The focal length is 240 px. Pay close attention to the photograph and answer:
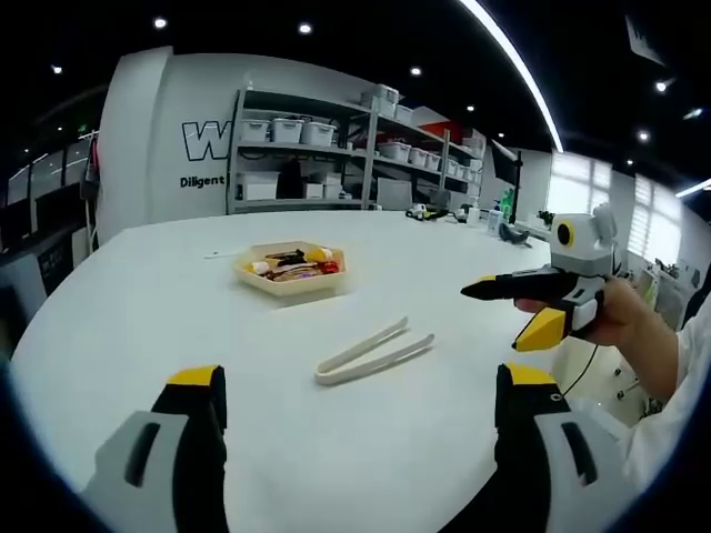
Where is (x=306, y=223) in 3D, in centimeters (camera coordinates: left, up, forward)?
(20.7, 16.1, 86.7)

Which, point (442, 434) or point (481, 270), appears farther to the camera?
point (481, 270)

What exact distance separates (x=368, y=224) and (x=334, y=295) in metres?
0.635

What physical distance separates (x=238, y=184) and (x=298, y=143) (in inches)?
29.78

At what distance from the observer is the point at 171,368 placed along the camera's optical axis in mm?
163

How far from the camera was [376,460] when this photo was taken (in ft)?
0.410

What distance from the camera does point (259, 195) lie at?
2.018m

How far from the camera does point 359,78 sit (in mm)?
2612

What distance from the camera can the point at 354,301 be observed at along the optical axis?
35.1cm

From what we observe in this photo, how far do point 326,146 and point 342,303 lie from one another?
2234 millimetres

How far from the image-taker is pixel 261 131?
1.795 metres

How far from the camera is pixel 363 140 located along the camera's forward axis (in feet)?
8.918

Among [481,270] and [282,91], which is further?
[282,91]

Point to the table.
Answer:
(133, 321)

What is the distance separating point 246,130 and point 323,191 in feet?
3.776

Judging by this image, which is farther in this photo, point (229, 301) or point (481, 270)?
point (481, 270)

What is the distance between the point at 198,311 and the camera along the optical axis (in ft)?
0.869

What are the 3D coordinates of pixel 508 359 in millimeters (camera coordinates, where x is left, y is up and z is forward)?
(-184, -116, 234)
